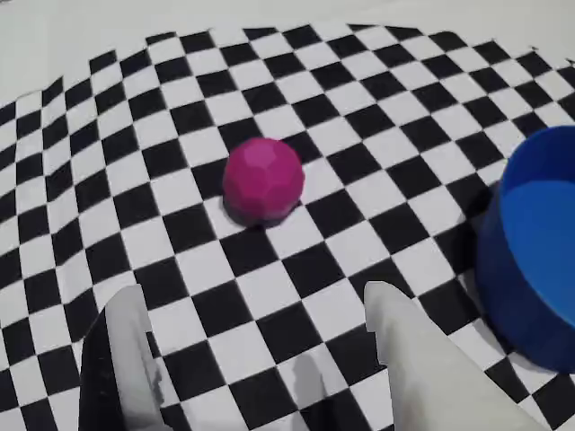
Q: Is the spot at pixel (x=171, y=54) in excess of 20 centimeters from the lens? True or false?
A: true
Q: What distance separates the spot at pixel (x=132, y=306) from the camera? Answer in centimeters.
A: I'd say 10.7 centimeters.
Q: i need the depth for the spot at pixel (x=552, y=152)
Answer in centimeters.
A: 20.1 centimeters from the camera.
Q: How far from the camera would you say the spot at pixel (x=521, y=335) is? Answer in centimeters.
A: That's 16.5 centimeters.
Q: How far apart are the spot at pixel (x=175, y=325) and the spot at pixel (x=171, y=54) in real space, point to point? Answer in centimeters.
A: 16.4 centimeters or so.
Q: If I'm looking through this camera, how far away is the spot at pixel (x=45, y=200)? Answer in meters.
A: 0.219 meters or so.
